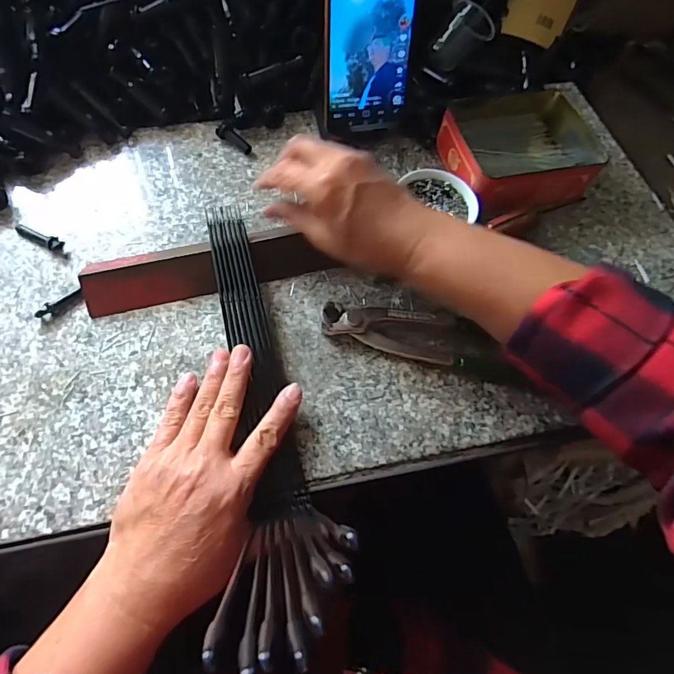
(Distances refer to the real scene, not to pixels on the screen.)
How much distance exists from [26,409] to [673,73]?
0.811m

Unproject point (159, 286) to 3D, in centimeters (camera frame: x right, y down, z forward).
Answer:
(-14.5, -4.2, 36.1)

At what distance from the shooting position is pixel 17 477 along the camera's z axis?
0.999 ft

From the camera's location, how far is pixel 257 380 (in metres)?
0.338

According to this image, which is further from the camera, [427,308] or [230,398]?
[427,308]

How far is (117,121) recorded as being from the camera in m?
0.411

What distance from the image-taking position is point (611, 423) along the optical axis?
11.39 inches

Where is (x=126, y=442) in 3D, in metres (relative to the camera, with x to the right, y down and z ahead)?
(-0.148, 0.072, 0.321)

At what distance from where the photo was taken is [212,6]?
1.386 ft

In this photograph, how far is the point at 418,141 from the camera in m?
0.460

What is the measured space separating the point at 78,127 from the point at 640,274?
1.734 ft

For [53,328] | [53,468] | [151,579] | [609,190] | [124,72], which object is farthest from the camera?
[609,190]

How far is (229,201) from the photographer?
0.409m

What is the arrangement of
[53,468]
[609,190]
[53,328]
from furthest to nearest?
[609,190], [53,328], [53,468]

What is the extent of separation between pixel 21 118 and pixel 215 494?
0.362m

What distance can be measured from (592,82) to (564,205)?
21.3cm

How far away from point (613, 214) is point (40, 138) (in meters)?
0.532

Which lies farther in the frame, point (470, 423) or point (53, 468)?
point (470, 423)

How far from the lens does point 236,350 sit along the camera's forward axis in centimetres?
32.9

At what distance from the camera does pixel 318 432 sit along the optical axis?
1.125 feet

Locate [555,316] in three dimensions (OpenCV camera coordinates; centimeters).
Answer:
(12.0, -1.4, 27.7)

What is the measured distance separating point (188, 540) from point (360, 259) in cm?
20.1

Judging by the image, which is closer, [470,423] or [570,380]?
[570,380]
